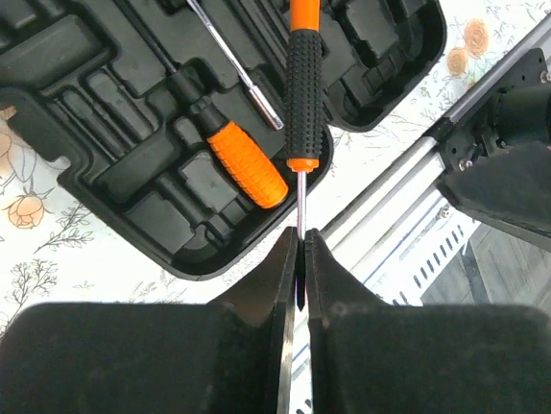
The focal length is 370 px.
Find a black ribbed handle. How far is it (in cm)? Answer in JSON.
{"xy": [303, 68], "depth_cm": 12.0}
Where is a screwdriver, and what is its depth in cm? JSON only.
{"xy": [242, 157], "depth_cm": 23.7}
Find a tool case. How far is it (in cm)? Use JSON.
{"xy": [83, 83], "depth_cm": 19.6}
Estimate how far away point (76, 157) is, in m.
0.190
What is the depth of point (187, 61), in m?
0.221
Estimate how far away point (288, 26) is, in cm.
24.2
